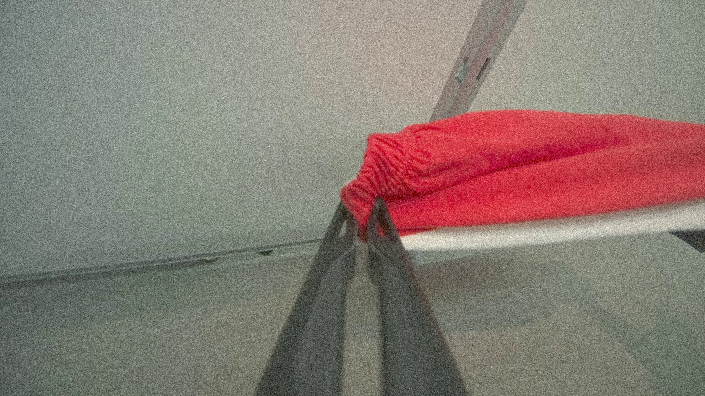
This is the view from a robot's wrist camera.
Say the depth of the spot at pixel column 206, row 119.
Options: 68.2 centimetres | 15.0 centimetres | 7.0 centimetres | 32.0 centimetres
32.0 centimetres
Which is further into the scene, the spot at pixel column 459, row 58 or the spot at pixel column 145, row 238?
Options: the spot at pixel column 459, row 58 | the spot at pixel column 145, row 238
the spot at pixel column 145, row 238
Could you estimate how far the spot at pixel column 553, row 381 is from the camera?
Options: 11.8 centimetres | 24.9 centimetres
24.9 centimetres
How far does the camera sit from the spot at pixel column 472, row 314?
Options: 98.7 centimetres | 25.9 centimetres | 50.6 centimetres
25.9 centimetres
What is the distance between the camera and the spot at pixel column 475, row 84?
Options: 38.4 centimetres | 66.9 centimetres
38.4 centimetres
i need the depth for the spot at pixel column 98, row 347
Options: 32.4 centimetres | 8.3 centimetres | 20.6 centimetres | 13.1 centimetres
20.6 centimetres
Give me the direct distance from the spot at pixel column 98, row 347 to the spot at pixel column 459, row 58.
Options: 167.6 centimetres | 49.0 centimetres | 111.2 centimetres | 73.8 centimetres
49.0 centimetres
